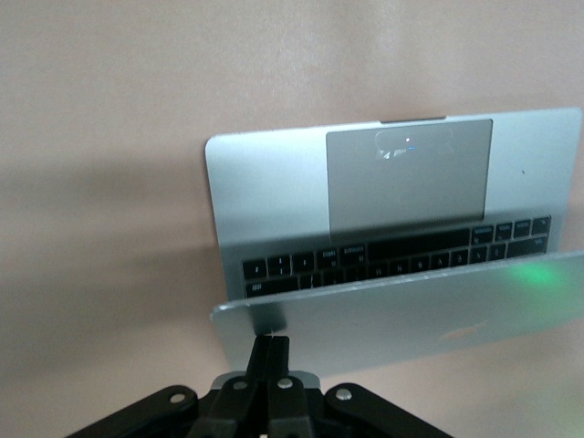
The distance between the camera and the point at <196, 263> comes out to 10.2 inches.
The point at <449, 287> is at a depth of 7.3 inches.
The picture puts the point at <454, 166> at a depth of 10.9 inches.
Checking the point at <131, 15> against the point at <364, 131>, the farther from the camera turns out to be the point at <364, 131>.
Comparing how far the point at <89, 172> and the point at <323, 211> are from the camera, the nearer is the point at <89, 172>.
The real-world distance between the point at <323, 211> and the point at <364, 131> is approximately 2.5 inches.
